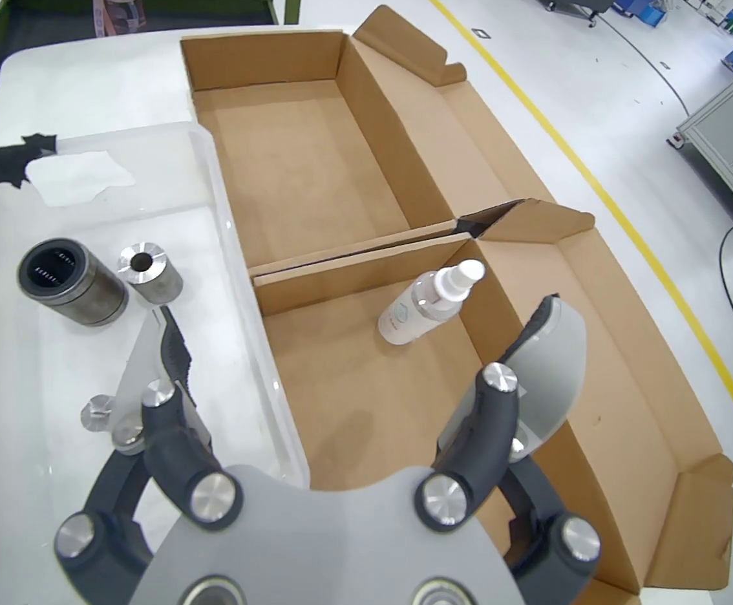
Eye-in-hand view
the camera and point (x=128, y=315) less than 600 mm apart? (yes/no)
Yes.
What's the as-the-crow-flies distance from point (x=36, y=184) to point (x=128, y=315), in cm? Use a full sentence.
From point (x=36, y=184) to point (x=128, y=315) it is 13.3 cm.
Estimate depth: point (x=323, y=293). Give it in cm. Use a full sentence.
Measured from the camera, point (x=323, y=293) is 29.6 cm away.
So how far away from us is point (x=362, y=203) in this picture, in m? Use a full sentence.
The distance between the lens and point (x=362, y=203) is 0.368 m.
